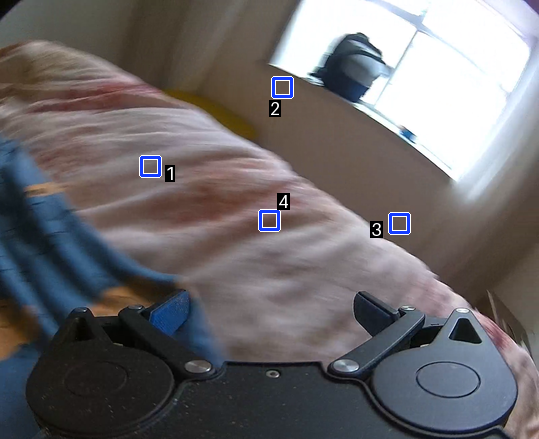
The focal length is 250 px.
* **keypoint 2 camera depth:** 1.4m.
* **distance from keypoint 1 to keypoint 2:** 1.5m.
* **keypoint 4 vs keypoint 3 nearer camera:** Keypoint 4.
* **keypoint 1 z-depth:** 0.2m.
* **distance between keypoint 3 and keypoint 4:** 1.4m.
